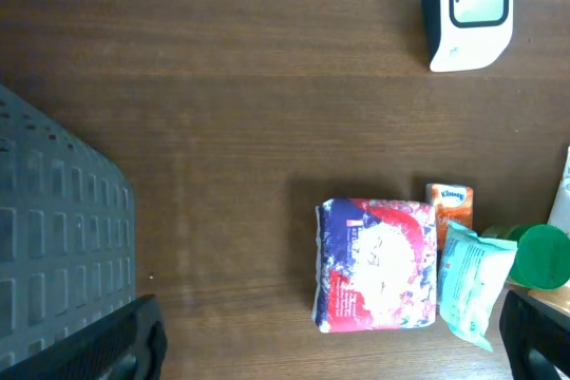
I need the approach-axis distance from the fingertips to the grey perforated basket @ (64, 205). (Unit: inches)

Something like 5.6 inches.

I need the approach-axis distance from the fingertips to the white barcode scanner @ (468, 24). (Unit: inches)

Something like 14.2 inches.

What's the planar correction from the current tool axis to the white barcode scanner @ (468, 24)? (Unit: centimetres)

The alignment correction needed for the white barcode scanner @ (468, 24) in the gripper's own frame is 15.1 centimetres to the right and 7.1 centimetres up.

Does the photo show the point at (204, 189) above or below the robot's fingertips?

In the photo, the point at (204, 189) is above the robot's fingertips.

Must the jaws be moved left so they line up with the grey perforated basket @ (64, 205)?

Yes.

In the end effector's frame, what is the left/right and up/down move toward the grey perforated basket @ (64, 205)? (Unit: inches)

The gripper should go 7.6 inches to the left and 1.8 inches down.

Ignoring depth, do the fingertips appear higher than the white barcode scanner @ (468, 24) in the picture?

No.

